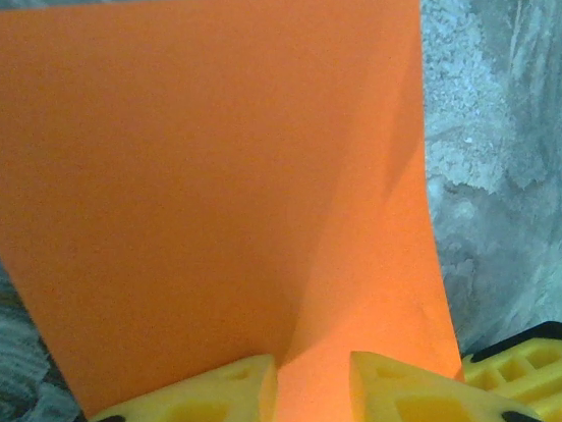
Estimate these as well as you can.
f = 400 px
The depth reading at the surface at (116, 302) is 0.068 meters.
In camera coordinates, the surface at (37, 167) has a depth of 0.057 meters.
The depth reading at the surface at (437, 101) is 0.110 meters.
